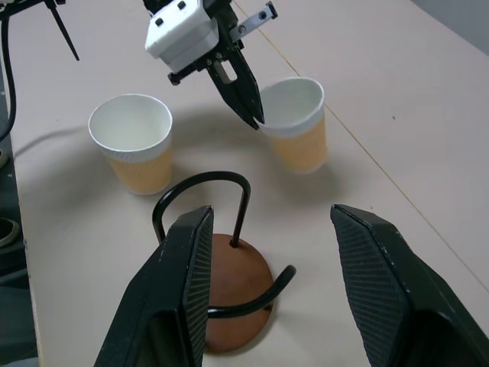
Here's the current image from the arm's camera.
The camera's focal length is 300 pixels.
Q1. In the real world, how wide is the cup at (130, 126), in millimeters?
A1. 69 millimeters

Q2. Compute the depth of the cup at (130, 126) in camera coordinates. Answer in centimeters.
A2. 30.7 centimeters

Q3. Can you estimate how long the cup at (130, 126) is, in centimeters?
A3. 9.9 centimeters

